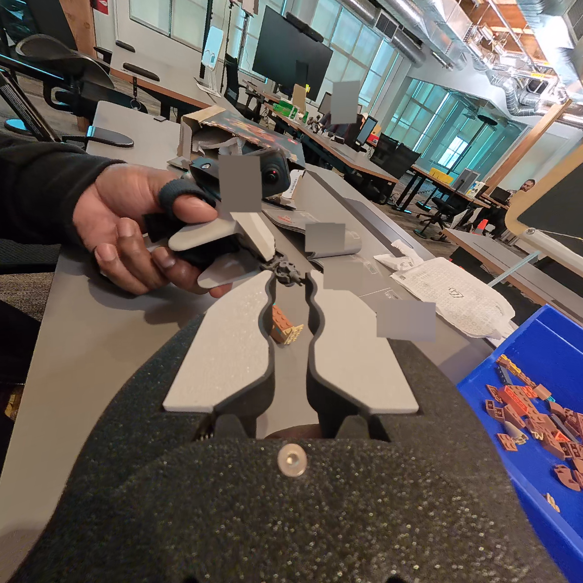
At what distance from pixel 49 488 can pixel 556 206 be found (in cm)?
74.0

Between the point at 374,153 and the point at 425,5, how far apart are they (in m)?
2.315

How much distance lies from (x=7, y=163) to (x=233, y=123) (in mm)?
489

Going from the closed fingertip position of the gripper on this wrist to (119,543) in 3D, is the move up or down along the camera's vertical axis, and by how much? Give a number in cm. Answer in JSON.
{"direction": "down", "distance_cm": 5.0}

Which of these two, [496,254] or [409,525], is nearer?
[409,525]

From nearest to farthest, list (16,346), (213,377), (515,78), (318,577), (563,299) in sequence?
(318,577), (213,377), (16,346), (563,299), (515,78)

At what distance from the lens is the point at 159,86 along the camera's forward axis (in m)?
1.428

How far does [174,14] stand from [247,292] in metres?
7.445

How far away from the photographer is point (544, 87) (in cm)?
466.5

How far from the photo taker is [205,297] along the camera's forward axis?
0.264 m

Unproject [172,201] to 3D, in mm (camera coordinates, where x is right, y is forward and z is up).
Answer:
(-80, 164, 60)

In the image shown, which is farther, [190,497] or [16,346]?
[16,346]

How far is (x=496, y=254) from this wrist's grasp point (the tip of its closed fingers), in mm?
2041

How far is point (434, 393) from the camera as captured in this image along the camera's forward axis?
0.068 meters

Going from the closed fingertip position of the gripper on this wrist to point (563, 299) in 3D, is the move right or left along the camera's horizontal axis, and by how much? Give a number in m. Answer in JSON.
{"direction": "right", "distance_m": 1.564}

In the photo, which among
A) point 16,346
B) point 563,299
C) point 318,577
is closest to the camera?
point 318,577

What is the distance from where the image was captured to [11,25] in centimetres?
259.9

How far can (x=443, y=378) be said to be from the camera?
7.2 cm

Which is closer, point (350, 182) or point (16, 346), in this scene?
point (16, 346)

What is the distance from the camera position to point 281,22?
424.0 centimetres

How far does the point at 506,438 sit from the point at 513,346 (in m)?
0.185

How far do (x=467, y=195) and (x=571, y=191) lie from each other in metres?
4.107

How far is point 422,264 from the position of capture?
0.510 metres

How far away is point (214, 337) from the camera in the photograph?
84mm

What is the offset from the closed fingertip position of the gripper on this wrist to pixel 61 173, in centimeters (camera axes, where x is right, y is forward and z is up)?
(-19.2, 6.0, 8.9)

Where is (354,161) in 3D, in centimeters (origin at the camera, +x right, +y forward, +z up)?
(64.5, 251.5, 134.1)

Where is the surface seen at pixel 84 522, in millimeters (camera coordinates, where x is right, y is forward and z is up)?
(-37, 44, -42)
